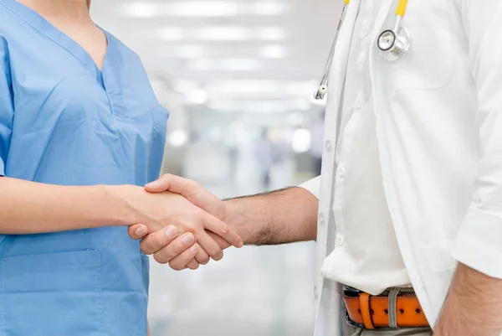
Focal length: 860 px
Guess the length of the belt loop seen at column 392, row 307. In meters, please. 0.052
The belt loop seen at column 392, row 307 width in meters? 0.012
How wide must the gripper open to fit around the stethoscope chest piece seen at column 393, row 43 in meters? 0.046
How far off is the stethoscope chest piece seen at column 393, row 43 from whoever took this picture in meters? 1.096
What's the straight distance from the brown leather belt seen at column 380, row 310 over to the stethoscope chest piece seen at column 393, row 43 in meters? 0.351
